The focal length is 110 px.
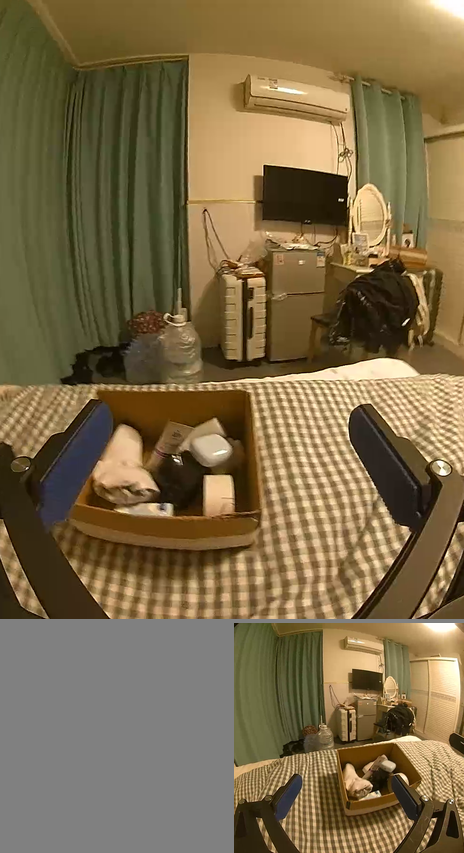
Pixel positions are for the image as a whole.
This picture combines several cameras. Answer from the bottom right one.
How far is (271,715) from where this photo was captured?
4.224ft

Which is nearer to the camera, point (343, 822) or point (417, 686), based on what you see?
point (343, 822)

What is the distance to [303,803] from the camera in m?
0.238

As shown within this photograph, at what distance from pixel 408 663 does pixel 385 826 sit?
128.53 inches

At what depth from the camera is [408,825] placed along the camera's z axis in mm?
200

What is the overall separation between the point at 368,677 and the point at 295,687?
4.801 feet

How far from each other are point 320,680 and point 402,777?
2.114 meters

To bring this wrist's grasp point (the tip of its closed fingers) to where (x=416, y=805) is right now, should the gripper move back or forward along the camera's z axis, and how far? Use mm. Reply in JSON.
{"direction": "back", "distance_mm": 74}

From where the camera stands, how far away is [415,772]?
0.856ft

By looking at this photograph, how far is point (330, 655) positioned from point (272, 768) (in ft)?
7.192

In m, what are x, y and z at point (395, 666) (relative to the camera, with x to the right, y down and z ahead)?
(1.107, -1.736, 2.026)

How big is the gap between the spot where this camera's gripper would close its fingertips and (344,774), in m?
0.210

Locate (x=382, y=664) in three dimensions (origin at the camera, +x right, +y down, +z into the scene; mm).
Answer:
(780, -1705, 2023)

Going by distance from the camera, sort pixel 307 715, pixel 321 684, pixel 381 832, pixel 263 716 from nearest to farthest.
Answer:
pixel 381 832, pixel 263 716, pixel 321 684, pixel 307 715

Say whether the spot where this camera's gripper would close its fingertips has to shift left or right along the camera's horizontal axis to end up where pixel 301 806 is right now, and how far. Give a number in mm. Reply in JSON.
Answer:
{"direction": "left", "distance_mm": 123}

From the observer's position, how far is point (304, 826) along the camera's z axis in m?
0.181

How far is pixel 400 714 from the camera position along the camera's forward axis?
128.8 cm

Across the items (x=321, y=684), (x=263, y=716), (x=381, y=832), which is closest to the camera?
(x=381, y=832)

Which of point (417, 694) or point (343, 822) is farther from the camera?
point (417, 694)

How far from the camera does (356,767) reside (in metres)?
0.385

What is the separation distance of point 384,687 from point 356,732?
1224 millimetres

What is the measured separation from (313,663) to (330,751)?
6.488 ft

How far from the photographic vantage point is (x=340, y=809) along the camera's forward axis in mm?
261

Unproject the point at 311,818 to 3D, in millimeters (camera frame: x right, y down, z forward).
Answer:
(-94, 204, 209)

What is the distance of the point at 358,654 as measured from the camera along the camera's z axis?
178.8 centimetres

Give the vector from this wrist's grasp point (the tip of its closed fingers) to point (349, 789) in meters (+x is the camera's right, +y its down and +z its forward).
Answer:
(0.005, 0.098, 0.148)

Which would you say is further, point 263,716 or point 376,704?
point 376,704
